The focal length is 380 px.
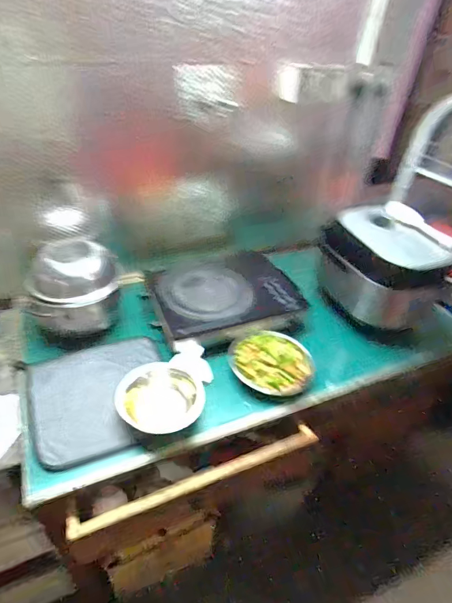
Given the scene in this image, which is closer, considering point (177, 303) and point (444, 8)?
point (177, 303)

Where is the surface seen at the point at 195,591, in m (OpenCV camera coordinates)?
(-0.096, 0.918, 1.204)

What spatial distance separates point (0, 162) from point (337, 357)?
1168mm

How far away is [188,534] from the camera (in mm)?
1267

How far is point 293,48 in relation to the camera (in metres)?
1.048

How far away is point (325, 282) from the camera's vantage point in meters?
1.176

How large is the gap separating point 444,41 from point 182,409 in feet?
4.504

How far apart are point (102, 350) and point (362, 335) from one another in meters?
0.741

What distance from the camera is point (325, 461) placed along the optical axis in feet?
4.475

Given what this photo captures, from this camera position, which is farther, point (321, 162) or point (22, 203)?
point (321, 162)

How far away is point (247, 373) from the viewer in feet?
2.941

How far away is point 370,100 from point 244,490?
4.536 feet

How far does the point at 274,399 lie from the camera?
2.825ft

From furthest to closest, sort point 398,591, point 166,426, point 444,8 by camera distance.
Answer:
1. point 398,591
2. point 444,8
3. point 166,426

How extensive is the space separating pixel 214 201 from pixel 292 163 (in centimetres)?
32.3

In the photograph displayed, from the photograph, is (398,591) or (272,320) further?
(398,591)

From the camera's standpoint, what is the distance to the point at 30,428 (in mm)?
778

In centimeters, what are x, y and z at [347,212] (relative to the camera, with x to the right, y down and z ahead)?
(36.5, -26.8, 114.5)

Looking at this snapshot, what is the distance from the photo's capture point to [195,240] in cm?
145.6

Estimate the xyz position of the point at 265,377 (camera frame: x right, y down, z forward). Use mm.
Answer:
(92, 177, 888)

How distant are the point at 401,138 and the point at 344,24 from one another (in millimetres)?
481

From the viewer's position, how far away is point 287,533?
1.324 meters

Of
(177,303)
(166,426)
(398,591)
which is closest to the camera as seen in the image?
(166,426)
